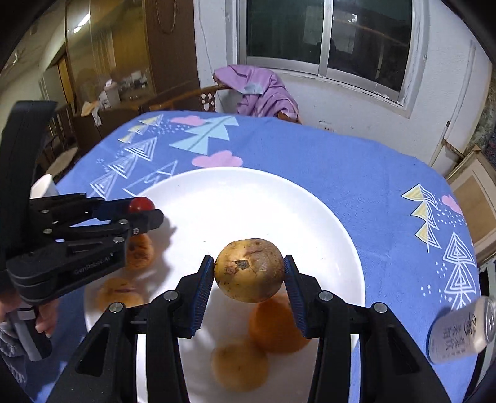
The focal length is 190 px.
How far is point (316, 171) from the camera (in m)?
0.27
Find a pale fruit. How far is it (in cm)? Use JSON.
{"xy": [239, 363], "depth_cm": 9.5}
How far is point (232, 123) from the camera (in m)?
0.35
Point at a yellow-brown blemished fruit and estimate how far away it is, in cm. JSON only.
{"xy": [250, 270], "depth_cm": 10.7}
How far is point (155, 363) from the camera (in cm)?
3.9
